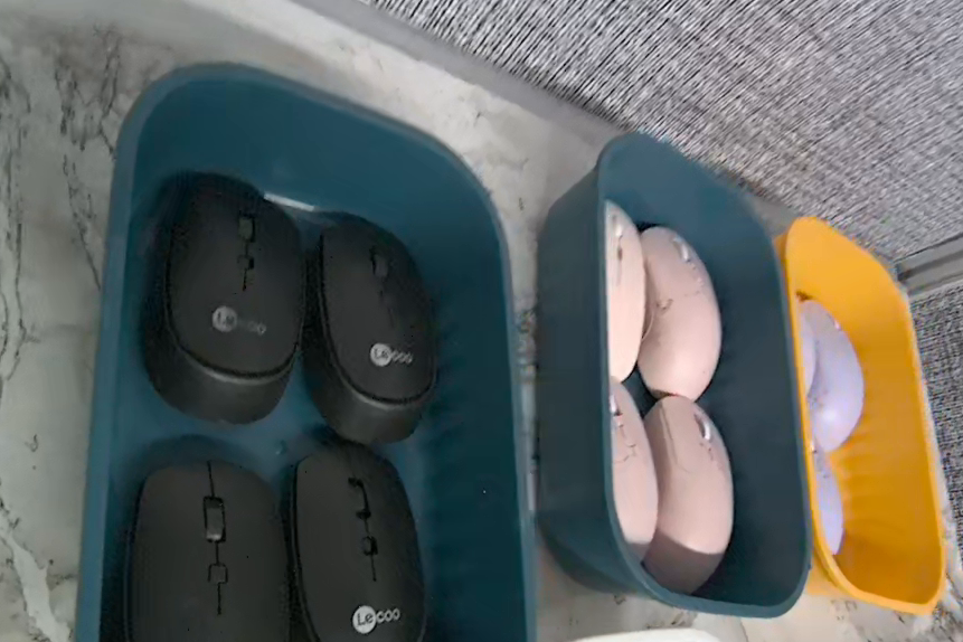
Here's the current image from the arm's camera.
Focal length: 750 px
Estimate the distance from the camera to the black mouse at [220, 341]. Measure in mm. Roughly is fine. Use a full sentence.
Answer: The distance between the lens and the black mouse at [220, 341] is 282 millimeters.
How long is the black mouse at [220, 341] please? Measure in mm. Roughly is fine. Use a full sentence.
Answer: In the real world, the longest dimension of the black mouse at [220, 341] is about 93 millimeters.
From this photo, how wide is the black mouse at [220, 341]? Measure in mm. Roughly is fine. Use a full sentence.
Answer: The span of the black mouse at [220, 341] from edge to edge is 55 millimeters.
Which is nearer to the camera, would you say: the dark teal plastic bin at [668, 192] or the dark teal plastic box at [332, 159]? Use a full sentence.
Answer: Looking at the dark teal plastic bin at [668, 192] and the dark teal plastic box at [332, 159], what sits nearer the lens is the dark teal plastic box.
